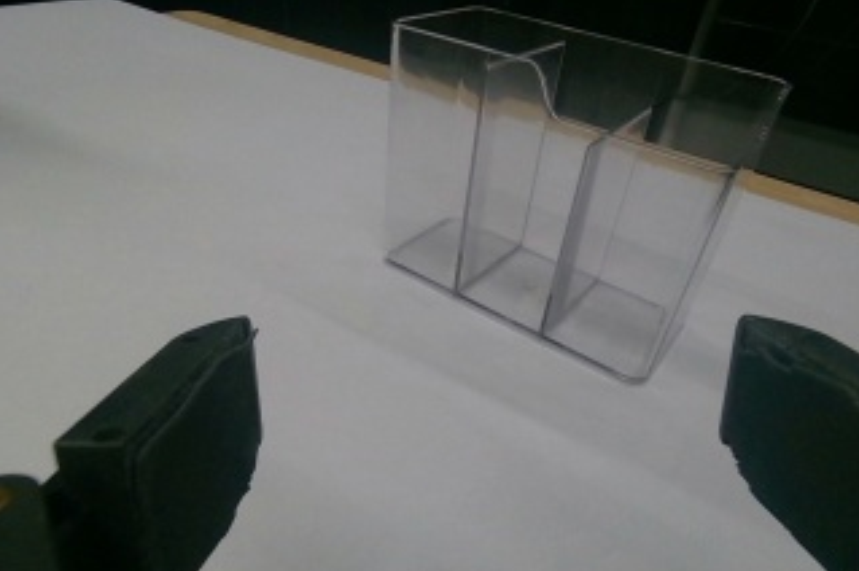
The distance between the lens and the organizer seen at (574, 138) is 18.6 cm.
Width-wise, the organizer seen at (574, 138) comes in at 12.6 cm.
